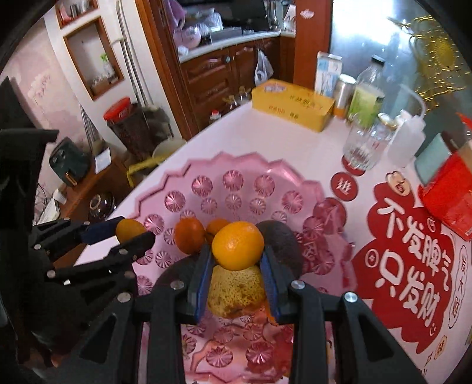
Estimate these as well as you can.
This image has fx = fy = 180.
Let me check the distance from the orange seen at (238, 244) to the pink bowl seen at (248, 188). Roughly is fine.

The 3D distance between the orange seen at (238, 244) and the pink bowl seen at (248, 188) comes to 147 mm.

